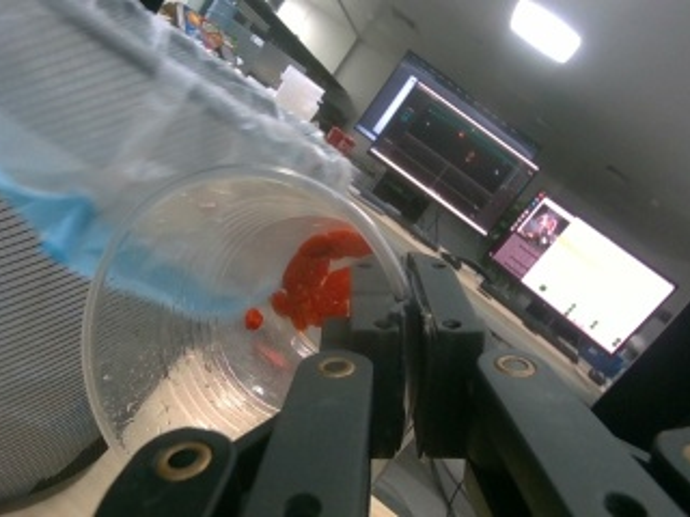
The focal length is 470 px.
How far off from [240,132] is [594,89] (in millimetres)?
3871

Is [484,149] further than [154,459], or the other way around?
[484,149]

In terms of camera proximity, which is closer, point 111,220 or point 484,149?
point 111,220

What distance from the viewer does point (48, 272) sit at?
199 mm

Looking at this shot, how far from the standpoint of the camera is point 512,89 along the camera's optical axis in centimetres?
375.5

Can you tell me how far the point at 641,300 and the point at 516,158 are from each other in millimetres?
655

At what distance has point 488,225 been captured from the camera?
69.05 inches

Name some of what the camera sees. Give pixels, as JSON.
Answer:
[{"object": "cup", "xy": [231, 302]}]

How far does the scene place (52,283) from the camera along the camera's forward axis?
0.202 metres

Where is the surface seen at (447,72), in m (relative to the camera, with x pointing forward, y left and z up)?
(3.910, -0.861, 1.567)

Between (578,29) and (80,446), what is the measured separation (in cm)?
356.6

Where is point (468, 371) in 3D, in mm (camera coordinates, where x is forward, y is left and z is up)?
(75, -20, -18)

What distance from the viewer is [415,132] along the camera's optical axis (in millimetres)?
1765

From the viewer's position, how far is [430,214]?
1.884m

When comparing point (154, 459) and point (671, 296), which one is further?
point (671, 296)

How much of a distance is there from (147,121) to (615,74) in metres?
3.706

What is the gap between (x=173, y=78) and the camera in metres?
0.163

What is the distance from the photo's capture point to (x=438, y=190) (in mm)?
1774
